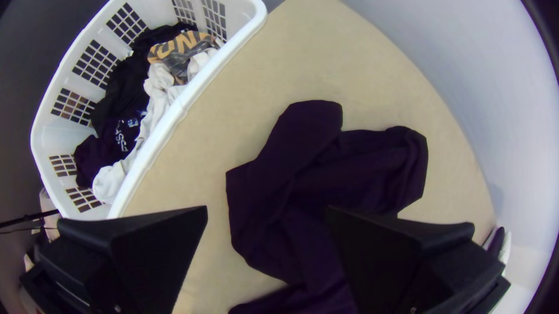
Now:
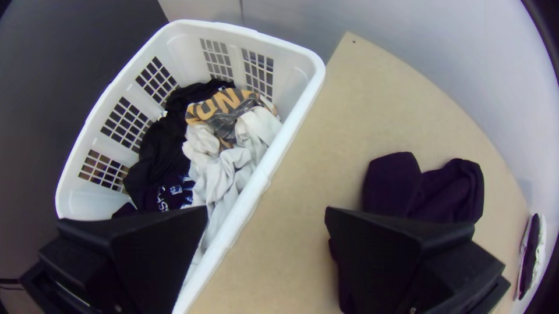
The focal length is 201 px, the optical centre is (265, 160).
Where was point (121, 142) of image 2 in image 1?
[90, 80]
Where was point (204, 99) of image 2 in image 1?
[167, 40]
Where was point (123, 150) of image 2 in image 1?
[92, 87]
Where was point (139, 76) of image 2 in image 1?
[110, 20]
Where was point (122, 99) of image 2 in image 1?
[93, 42]
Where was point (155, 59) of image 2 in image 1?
[126, 4]
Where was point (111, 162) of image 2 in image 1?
[80, 98]
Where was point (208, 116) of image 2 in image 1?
[164, 55]
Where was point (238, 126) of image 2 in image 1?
[191, 65]
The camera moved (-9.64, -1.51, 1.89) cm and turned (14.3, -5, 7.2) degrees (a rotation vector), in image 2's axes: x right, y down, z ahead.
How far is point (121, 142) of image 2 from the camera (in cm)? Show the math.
Same point in image 1: (90, 80)
Lens distortion: too large to triangulate
Depth by eye ≈ 41.9 cm
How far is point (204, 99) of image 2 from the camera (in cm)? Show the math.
Same point in image 1: (167, 40)
Lens distortion: too large to triangulate
Depth by eye ≈ 49.7 cm
